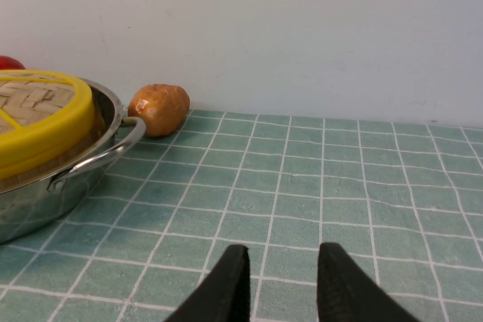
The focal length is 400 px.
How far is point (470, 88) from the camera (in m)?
0.50
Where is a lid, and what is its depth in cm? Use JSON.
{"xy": [35, 104], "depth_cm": 35.1}
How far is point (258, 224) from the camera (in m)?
0.36
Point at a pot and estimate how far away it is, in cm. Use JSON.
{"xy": [14, 211], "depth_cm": 30.3}
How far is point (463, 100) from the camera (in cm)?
51.2
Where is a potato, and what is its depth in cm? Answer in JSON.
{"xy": [160, 103], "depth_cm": 45.9}
